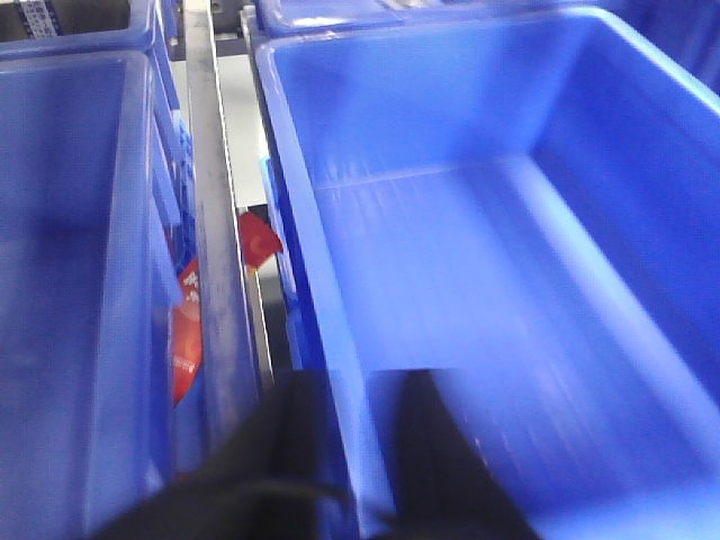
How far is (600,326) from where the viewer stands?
1.446 feet

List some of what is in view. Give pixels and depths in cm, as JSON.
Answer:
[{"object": "blue bin", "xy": [471, 282], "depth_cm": 48.4}]

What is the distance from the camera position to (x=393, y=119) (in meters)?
0.545

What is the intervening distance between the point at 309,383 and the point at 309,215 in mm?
210

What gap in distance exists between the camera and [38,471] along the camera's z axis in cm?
36.3

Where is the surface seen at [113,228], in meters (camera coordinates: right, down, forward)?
(-0.118, -0.008, 0.285)

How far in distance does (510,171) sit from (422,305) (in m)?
0.192

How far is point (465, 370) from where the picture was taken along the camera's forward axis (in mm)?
439

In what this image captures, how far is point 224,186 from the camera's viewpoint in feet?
1.573

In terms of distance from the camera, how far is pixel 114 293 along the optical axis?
0.829 feet

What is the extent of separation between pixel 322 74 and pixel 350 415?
348 millimetres

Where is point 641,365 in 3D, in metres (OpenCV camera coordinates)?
(0.216, 0.088, 0.408)

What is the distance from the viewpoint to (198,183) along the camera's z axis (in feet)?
1.545

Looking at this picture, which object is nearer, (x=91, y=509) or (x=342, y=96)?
(x=91, y=509)

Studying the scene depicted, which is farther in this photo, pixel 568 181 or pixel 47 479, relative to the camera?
pixel 568 181

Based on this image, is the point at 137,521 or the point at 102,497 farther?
the point at 102,497

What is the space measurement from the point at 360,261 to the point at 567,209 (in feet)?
0.685

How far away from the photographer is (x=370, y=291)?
48.7cm
